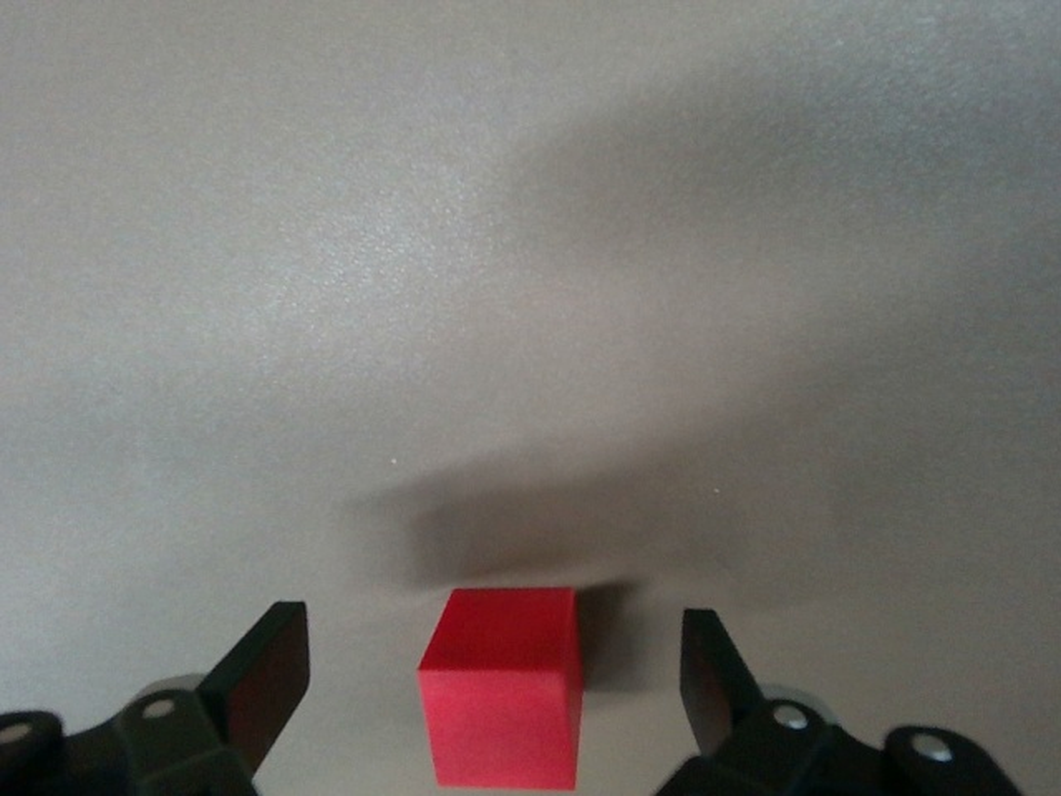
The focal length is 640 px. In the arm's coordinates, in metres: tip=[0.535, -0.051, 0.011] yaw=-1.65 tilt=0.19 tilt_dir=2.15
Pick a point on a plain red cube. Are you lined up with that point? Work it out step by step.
Plain red cube: pixel (503, 684)
Spot straight below the gripper: (495, 648)
Offset right in the picture ≈ 0.005 m
Offset up in the picture ≈ -0.002 m
Picture right, in the arm's axes = (cos(yaw), sin(yaw)) = (cos(-1.65), sin(-1.65)) = (-0.079, -0.997)
Picture up, in the arm's axes = (-sin(yaw), cos(yaw)) = (0.997, -0.079)
Move = offset right · picture right + offset up · picture up = 0.005 · (-0.079, -0.997) + (-0.002) · (0.997, -0.079) = (-0.002, -0.005) m
Target = tip + move = (0.535, -0.051) + (-0.002, -0.005) = (0.533, -0.056) m
Length of the move = √((-0.002)² + (-0.005)²) = 0.005 m
Lined up (within 0.02 m)? 0.005 < 0.02, so yes
